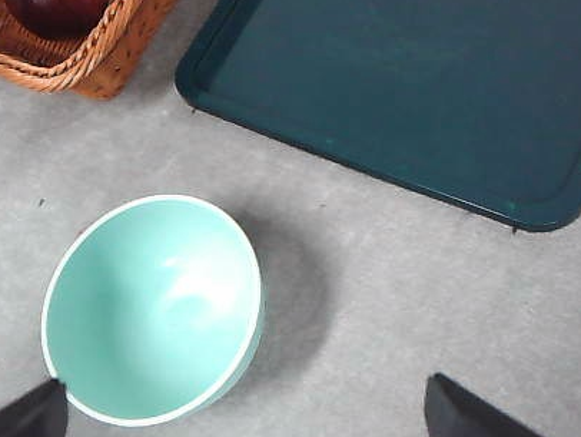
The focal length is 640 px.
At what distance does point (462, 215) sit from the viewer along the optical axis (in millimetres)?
354

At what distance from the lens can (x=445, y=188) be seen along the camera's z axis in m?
0.36

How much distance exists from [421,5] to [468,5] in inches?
1.10

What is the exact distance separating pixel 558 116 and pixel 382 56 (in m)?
0.11

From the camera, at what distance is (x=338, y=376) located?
0.34 m

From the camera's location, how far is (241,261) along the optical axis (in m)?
0.35

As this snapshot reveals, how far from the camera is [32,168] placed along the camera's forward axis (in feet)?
1.47

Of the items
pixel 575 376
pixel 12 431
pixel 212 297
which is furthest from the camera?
pixel 212 297

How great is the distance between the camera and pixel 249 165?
40.3cm

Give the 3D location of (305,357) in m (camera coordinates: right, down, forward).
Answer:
(0.008, 0.074, 0.344)

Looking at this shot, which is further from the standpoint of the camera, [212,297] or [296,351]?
[212,297]

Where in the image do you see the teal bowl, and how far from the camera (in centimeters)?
(153, 311), 36.6 centimeters

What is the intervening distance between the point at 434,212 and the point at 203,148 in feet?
0.50

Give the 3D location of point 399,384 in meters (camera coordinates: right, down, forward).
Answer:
(0.055, 0.083, 0.326)

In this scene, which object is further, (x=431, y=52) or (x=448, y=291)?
(x=431, y=52)

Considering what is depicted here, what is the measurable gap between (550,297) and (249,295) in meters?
0.15

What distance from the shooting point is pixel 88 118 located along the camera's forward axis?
17.88 inches

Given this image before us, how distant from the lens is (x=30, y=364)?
1.261 feet
